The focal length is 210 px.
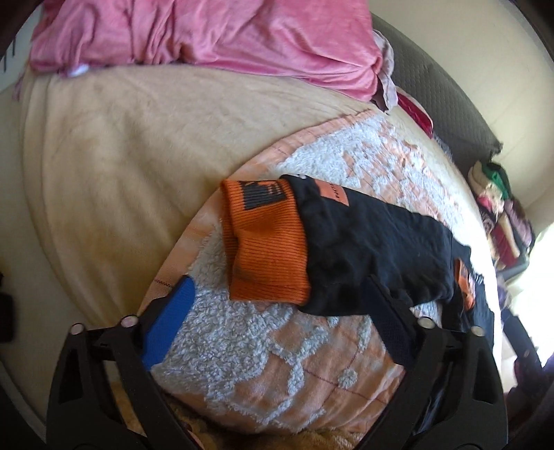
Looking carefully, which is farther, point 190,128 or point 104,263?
point 190,128

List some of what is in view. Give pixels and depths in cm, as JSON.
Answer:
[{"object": "orange cuff", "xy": [267, 242], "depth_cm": 11.9}, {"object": "beige bedsheet", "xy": [104, 156], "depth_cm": 11.5}]

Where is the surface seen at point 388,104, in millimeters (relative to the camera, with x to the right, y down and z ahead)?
(410, -428, 620)

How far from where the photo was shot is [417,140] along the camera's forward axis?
0.731 m

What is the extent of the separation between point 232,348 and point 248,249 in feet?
0.202

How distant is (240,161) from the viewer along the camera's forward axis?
0.170 meters

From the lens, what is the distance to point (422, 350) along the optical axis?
0.158ft

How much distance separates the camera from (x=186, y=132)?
16.1cm

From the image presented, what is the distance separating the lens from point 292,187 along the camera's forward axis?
5.96 inches

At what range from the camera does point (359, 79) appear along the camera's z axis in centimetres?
45.4

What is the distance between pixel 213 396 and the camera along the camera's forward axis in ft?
0.289

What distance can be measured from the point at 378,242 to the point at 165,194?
0.575ft

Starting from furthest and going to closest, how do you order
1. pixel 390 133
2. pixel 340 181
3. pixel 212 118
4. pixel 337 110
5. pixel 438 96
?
pixel 438 96 → pixel 390 133 → pixel 337 110 → pixel 340 181 → pixel 212 118

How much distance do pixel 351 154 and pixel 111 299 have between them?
0.964ft

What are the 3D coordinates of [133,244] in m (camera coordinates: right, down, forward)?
(-0.086, 0.015, 0.106)

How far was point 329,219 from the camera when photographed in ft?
0.504

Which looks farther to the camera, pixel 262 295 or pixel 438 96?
pixel 438 96

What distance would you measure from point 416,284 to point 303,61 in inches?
14.66
